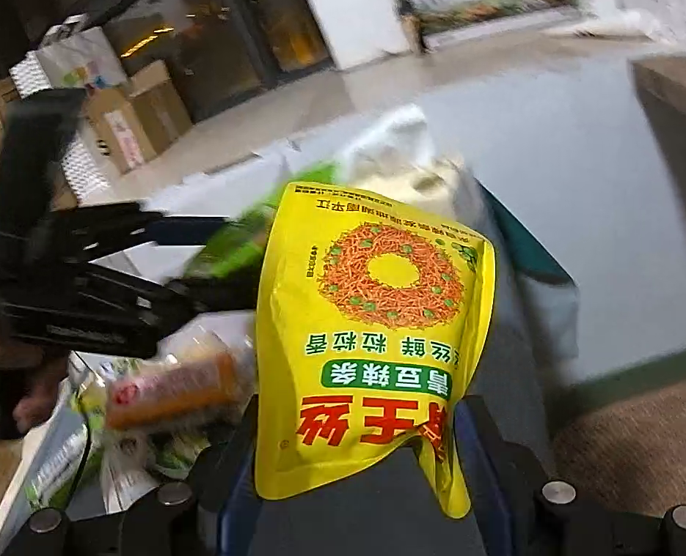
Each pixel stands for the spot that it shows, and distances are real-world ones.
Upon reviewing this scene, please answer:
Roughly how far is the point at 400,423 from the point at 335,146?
520 mm

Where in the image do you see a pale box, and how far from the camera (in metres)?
(422, 173), 0.437 metres

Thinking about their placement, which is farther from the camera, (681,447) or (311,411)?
(681,447)

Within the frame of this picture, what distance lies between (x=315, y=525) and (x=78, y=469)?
0.282m

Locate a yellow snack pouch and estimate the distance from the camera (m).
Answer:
[378,341], 0.112 m

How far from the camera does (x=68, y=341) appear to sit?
6.61 inches

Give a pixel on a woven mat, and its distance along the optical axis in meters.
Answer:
(665, 451), 0.652 meters

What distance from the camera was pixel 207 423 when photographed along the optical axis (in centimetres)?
36.2

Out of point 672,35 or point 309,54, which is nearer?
point 672,35

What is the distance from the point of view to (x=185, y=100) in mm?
1122

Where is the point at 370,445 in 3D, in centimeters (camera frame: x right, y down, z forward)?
(0.7, 4.1, 10.5)

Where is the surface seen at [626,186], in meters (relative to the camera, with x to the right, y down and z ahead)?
(0.403, -0.134, 0.544)

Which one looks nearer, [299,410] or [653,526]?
[653,526]

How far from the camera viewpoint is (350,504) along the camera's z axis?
27.8cm

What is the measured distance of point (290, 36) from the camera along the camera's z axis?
1.000 m

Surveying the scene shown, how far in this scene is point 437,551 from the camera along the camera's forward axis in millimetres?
228

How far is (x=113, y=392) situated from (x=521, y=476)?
1.278 feet

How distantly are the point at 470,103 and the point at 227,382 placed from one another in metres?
0.427

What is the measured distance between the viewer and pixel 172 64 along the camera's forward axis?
1.061m

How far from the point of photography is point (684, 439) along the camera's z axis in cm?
64.3
